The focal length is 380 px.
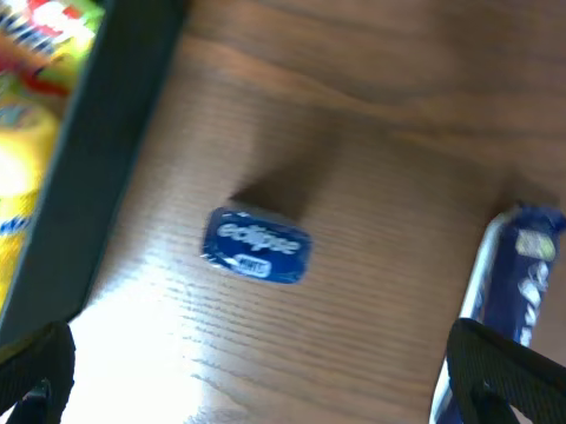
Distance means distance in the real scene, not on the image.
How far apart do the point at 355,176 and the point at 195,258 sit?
10.3cm

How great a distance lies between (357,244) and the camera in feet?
0.732

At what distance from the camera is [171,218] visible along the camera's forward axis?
0.214 metres

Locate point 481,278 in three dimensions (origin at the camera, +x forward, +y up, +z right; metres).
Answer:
(0.222, -0.037, 0.111)

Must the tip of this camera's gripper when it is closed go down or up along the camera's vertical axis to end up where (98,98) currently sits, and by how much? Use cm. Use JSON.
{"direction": "up", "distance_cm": 7.9}

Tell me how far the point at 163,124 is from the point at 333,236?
11.5 cm

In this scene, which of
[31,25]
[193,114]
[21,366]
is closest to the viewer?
[21,366]

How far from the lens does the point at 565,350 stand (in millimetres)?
237

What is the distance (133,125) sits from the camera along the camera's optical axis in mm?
191

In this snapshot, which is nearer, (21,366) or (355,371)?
(21,366)

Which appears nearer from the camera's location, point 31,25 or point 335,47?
point 31,25

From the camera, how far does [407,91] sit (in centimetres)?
21.8

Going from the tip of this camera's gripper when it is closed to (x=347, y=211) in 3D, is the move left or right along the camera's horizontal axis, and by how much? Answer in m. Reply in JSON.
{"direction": "right", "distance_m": 0.043}

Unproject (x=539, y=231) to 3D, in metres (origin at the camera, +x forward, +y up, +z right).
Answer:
(0.206, -0.010, 0.132)

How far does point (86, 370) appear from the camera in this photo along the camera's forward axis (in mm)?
218

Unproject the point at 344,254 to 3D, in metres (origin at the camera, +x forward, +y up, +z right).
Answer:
(0.223, -0.025, 0.035)

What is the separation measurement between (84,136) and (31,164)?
0.022 metres

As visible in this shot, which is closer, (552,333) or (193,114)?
(193,114)

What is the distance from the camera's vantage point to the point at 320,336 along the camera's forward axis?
0.226 m

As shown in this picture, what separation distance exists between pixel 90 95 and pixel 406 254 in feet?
0.594

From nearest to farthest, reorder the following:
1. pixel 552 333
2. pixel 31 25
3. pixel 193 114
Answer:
pixel 31 25 < pixel 193 114 < pixel 552 333

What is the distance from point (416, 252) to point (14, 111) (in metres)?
0.209

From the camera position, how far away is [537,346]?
0.773 ft

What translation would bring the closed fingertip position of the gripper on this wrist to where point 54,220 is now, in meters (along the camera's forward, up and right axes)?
(0.050, 0.031, -0.083)

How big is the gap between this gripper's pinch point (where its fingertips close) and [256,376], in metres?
0.145

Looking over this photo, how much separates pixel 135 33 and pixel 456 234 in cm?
19.7

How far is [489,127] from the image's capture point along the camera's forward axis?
223 mm
